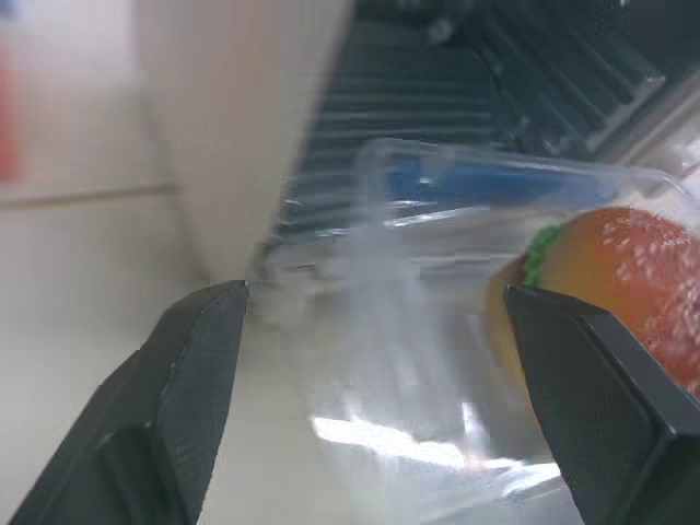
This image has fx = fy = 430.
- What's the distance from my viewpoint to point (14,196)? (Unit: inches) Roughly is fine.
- About 8 in.
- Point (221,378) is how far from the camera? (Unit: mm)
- About 81 mm.
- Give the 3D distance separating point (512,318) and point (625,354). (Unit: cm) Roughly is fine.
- I'd say 3 cm.
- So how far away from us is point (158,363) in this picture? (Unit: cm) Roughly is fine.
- I'd say 6 cm.
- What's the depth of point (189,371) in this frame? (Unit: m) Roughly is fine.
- Roughly 0.07 m from the viewpoint.
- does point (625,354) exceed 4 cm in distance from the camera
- yes
